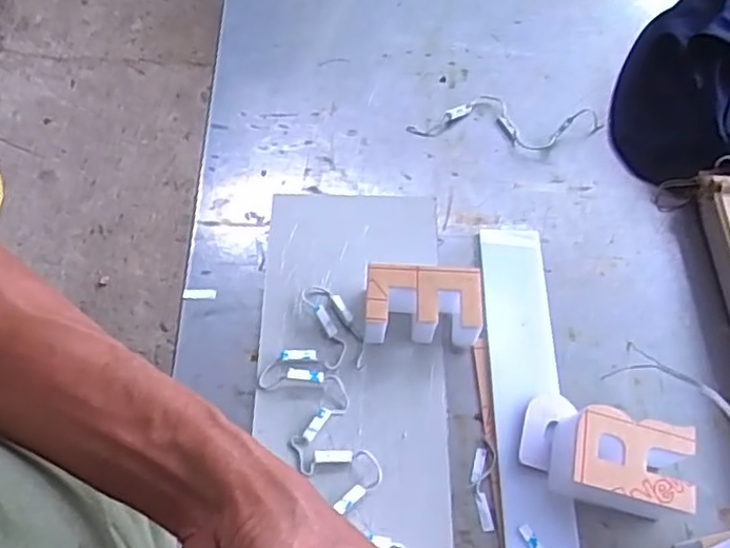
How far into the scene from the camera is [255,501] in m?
0.274

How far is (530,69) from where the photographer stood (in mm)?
664

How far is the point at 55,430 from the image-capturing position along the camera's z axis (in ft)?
0.985

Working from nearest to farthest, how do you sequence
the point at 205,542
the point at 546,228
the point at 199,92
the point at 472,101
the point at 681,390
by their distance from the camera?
the point at 205,542
the point at 681,390
the point at 546,228
the point at 472,101
the point at 199,92

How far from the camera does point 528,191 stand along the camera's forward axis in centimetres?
59.7

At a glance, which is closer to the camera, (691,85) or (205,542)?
(205,542)

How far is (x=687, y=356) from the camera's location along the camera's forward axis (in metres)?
0.529

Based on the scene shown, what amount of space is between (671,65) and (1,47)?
155.9 cm

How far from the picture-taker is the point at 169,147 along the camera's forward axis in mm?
1525

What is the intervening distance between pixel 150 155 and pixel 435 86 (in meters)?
1.037

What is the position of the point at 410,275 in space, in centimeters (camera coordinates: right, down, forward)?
(3.3, 0.1, 49.6)

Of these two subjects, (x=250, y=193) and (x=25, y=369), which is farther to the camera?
(x=250, y=193)

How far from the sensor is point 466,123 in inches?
24.74

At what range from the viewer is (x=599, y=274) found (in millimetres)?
560

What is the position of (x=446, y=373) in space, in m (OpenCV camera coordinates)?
(0.061, 0.075, 0.515)

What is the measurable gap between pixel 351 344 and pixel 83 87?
1369mm

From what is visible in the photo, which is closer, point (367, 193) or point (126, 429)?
point (126, 429)

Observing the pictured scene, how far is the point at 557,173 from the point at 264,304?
0.283 m

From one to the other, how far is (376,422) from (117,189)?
46.16 inches

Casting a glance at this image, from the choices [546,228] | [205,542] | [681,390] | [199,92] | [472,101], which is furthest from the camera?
[199,92]

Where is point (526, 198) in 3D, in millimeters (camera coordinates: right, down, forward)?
(140, -65, 593)

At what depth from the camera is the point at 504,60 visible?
669 mm

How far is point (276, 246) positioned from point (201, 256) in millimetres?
60
